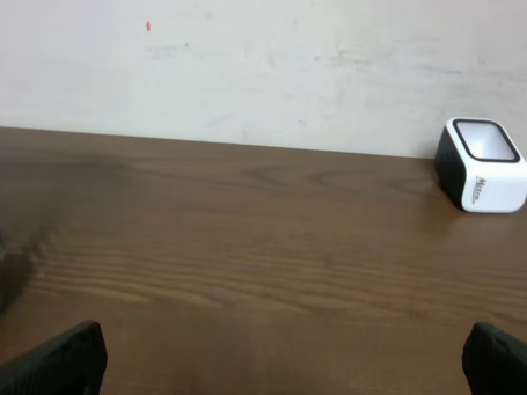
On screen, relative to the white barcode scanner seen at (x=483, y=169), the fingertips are lower.
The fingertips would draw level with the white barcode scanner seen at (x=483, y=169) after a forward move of 362 mm.
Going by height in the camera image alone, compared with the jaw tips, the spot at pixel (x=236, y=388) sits lower.
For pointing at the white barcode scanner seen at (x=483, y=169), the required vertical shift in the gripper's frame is down.
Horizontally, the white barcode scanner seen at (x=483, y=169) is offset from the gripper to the right.
